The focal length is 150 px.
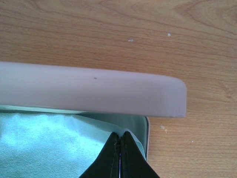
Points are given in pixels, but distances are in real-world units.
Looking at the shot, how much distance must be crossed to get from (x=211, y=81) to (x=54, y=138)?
0.150 m

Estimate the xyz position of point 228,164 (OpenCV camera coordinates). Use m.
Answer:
(0.103, 0.071, 0.134)

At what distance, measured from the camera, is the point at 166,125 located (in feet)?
0.435

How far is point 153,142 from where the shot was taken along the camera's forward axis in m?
0.132

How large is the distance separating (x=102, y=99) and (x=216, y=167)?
0.484 feet

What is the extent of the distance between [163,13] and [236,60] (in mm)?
81

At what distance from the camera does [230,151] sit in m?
0.134

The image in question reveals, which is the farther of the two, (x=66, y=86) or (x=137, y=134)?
(x=137, y=134)

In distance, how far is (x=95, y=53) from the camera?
5.14 inches

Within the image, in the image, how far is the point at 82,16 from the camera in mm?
130

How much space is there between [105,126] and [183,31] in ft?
0.365

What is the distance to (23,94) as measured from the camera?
4.7 centimetres

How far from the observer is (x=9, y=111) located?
122 mm

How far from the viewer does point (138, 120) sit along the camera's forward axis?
0.404 ft

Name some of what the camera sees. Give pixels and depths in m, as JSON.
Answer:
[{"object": "pink case", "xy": [93, 93], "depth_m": 0.048}]

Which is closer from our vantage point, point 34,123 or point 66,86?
point 66,86

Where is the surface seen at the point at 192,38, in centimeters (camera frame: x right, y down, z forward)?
(6.8, -4.7, 13.3)
